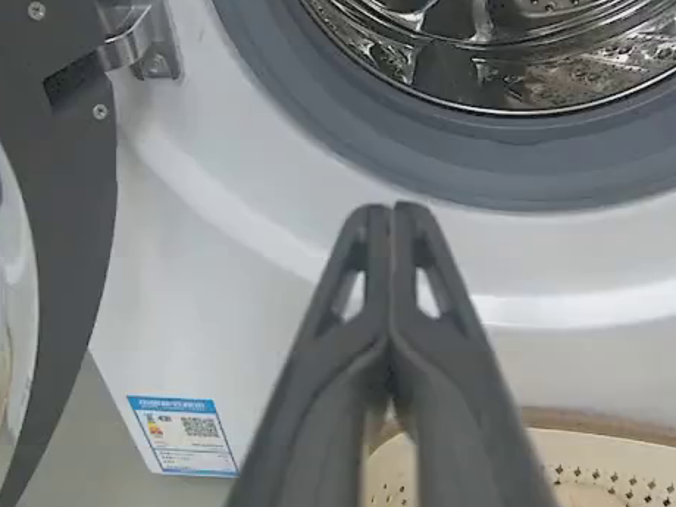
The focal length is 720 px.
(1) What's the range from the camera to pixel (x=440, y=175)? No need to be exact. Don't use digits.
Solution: Forty-one centimetres
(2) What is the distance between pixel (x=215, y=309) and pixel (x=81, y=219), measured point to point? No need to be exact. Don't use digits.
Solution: Fifteen centimetres
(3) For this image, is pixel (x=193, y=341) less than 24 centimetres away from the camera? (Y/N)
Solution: N
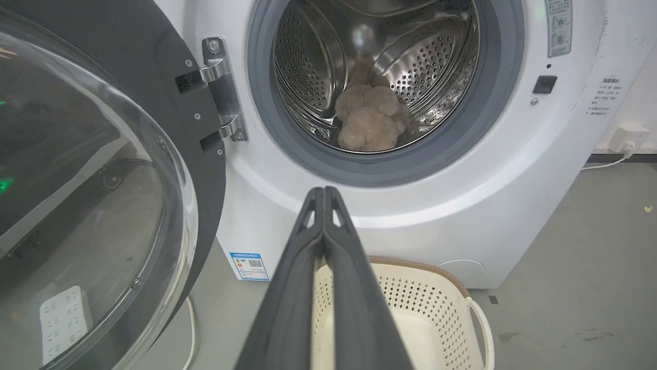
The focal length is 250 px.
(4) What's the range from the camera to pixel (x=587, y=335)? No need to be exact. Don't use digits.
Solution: Forty-eight centimetres
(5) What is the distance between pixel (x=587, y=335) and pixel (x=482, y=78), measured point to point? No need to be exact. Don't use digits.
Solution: Sixty centimetres
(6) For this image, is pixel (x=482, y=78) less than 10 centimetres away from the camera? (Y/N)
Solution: N
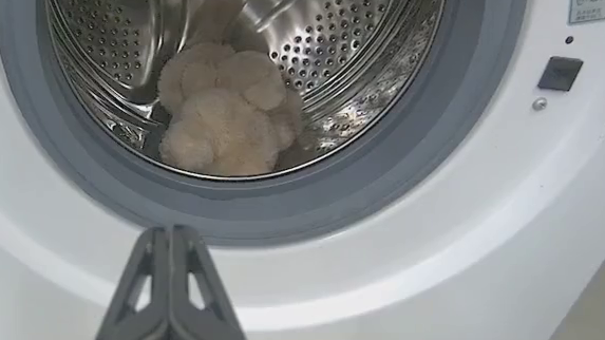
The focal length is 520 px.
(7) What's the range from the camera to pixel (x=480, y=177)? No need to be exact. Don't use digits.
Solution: Forty-three centimetres
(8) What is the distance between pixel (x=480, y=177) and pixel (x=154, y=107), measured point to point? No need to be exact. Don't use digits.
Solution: Forty-six centimetres
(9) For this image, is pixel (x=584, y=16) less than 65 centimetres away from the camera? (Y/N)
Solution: Y
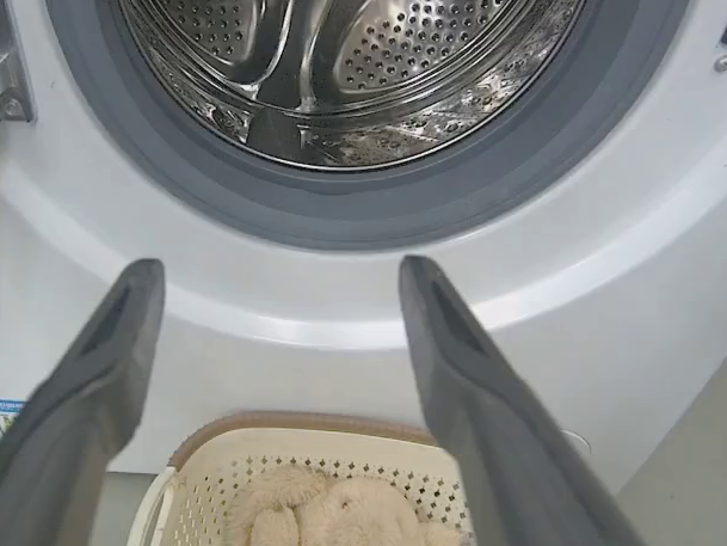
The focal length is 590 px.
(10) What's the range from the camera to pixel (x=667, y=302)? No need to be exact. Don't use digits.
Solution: Forty-three centimetres
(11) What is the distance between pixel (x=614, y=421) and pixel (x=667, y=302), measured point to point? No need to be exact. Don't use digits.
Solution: Fourteen centimetres
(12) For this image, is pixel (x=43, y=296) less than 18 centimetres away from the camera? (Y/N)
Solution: N
